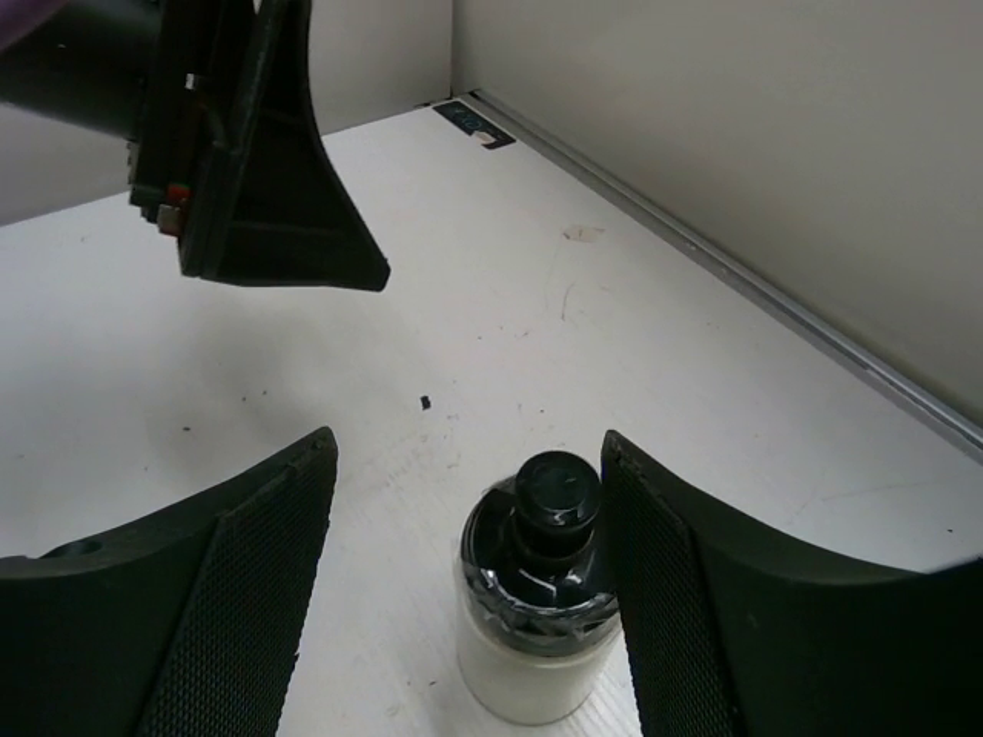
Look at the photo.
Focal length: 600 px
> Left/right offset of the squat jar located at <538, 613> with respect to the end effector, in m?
right by 0.02
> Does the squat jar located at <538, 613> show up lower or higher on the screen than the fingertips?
lower
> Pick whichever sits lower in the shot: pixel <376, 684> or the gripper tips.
pixel <376, 684>
